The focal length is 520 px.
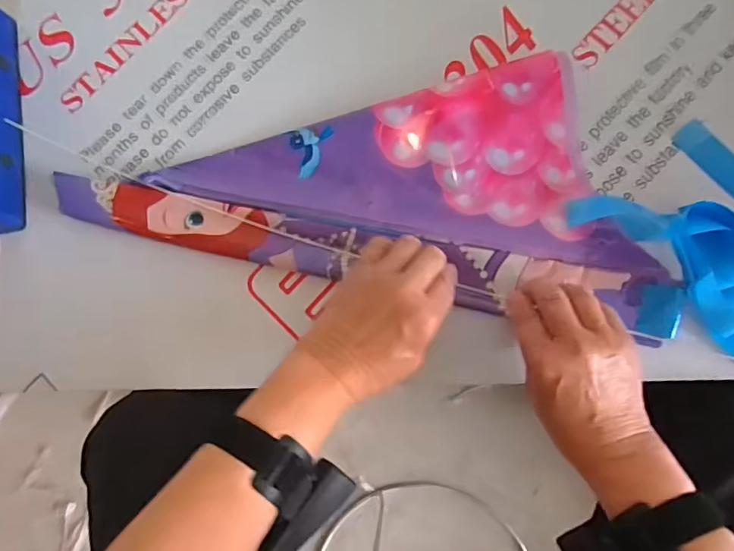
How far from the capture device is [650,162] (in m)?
0.424

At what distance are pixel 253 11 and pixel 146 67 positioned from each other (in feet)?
0.358

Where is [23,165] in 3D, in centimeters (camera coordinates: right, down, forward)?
(-30.3, -9.7, 45.7)

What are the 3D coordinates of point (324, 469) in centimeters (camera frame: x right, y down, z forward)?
(-2.8, 12.9, 34.7)

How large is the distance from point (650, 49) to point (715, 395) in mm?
287

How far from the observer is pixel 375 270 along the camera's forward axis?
0.366m

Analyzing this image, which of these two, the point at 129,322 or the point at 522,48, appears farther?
the point at 129,322

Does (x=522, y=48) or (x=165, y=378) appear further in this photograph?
(x=165, y=378)

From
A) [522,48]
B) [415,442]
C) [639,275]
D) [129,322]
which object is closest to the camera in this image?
[639,275]

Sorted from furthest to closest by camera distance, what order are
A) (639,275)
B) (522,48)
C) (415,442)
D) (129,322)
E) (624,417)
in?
(415,442)
(129,322)
(522,48)
(639,275)
(624,417)

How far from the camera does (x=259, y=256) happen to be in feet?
1.402

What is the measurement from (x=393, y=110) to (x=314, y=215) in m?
0.108

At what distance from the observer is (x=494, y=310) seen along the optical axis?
16.41 inches

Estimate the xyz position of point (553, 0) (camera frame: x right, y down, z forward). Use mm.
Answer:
(164, -242, 456)

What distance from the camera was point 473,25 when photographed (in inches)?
17.96

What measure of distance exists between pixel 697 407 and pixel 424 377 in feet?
1.565

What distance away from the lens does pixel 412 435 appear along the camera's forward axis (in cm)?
84.1

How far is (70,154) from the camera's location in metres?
0.458

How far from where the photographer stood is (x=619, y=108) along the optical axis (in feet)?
1.422

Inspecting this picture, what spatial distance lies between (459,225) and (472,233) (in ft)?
0.042

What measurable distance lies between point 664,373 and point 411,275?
0.216m

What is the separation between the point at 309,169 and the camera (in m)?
0.439

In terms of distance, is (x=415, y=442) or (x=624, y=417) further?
(x=415, y=442)
